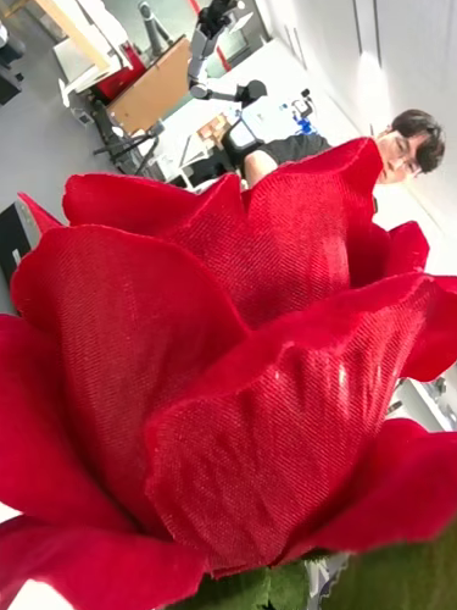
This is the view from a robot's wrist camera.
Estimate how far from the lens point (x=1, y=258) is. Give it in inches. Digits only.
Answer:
85.6
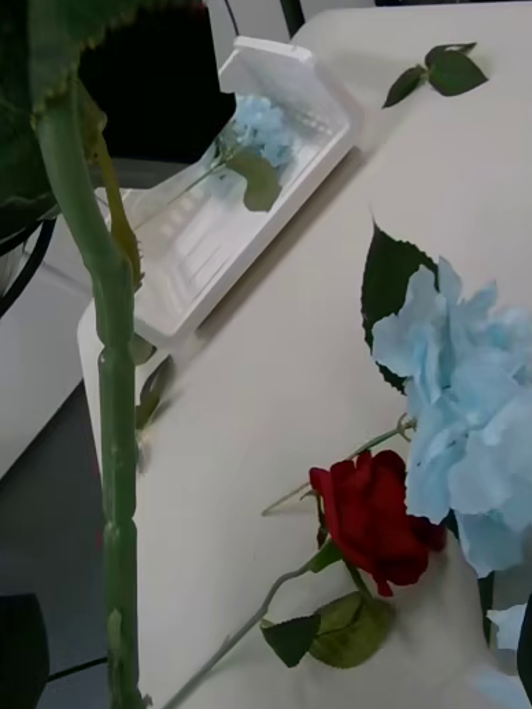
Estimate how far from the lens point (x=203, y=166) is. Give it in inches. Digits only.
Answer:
31.9
